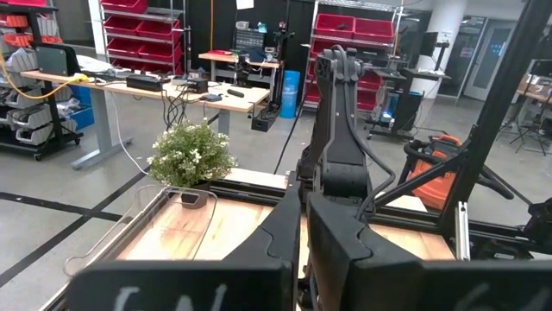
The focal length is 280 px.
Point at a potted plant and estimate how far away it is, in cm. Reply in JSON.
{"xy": [192, 161], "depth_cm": 61.5}
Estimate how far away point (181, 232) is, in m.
0.632
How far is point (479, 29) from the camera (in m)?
4.409
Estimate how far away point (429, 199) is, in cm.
210.1
